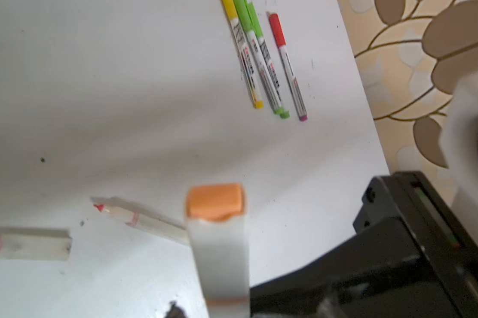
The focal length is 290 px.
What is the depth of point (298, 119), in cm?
40.3
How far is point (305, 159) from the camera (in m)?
0.399
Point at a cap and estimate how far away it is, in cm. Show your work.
Position in the image: (272, 16)
Endpoints: (272, 14), (281, 45)
Span in pixels = sqrt((281 - 272)^2 + (45 - 14)^2) = 32 px
Real span: about 4.1 cm
Depth = focal length * real span / span in pixels = 290 * 4.1 / 32 = 37.2 cm
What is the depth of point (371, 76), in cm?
63.4
